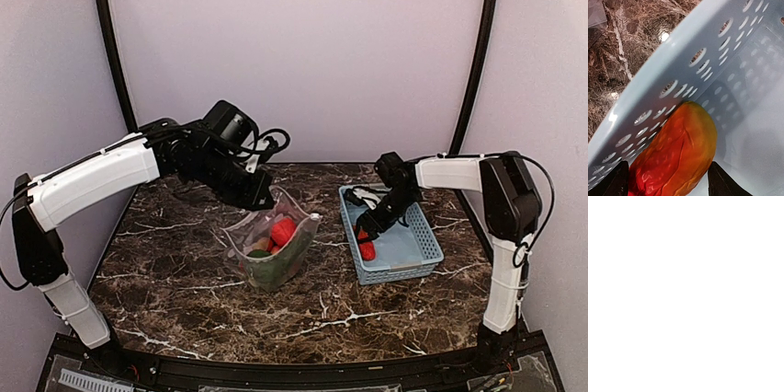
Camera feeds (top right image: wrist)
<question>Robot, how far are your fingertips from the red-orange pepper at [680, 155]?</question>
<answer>The gap is 2.8 cm.</answer>
